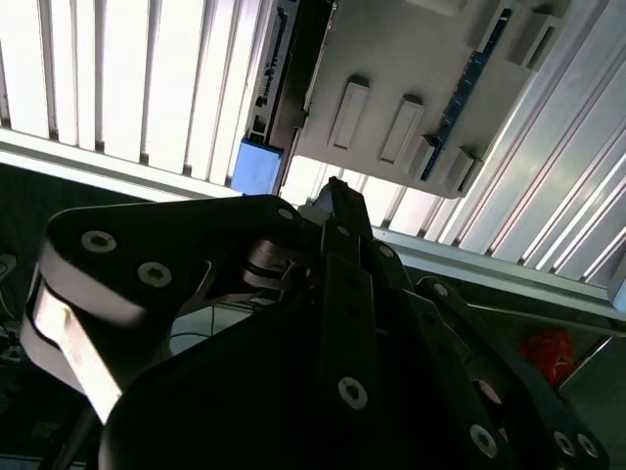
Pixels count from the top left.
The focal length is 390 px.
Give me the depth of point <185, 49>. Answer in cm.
30.4
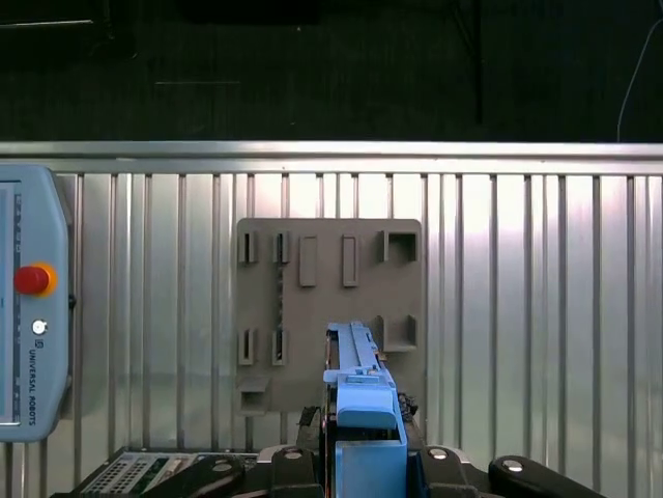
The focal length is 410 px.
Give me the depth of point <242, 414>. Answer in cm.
42.5
